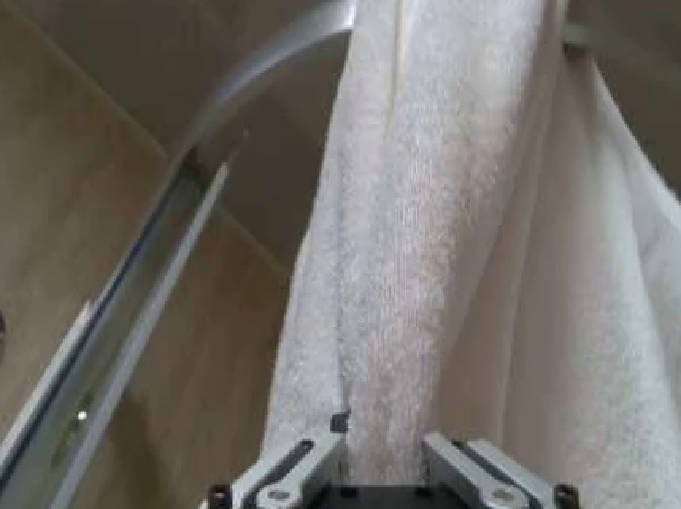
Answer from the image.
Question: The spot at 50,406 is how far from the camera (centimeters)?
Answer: ~40.3 cm

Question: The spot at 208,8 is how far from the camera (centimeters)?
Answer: ~91.9 cm

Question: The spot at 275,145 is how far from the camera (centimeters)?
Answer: ~103.6 cm

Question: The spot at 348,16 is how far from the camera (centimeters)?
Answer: ~50.1 cm

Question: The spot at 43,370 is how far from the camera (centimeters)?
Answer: ~79.3 cm

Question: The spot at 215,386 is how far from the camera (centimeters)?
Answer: ~98.0 cm

